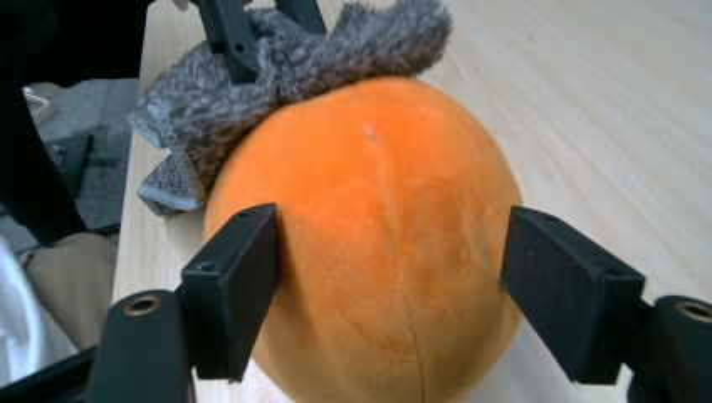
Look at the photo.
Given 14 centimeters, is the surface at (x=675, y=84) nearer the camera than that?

No.

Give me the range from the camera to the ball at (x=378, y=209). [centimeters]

10.5

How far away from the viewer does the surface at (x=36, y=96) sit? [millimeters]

1398

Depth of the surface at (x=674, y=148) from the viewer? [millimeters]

238

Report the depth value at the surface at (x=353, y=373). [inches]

4.0

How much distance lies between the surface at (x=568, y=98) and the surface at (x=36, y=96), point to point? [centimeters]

182.0

